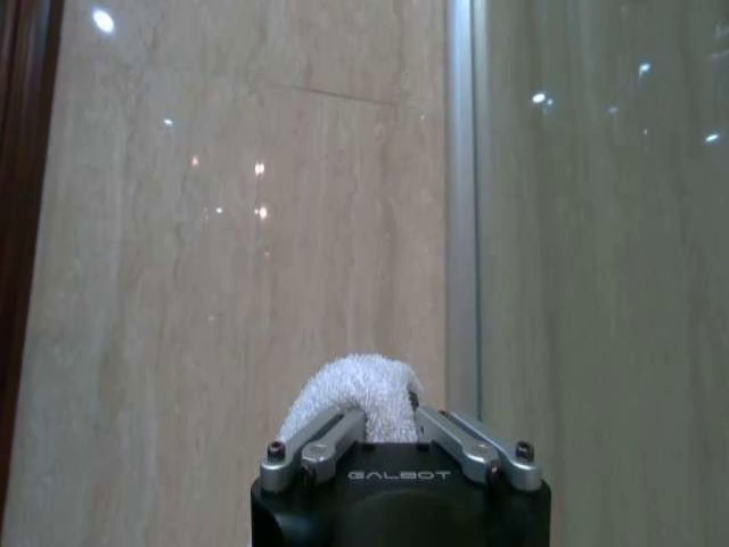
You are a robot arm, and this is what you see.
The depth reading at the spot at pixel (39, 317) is 0.424 m.
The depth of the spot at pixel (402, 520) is 0.111 m.
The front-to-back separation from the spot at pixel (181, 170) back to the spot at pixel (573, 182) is 0.105 m.
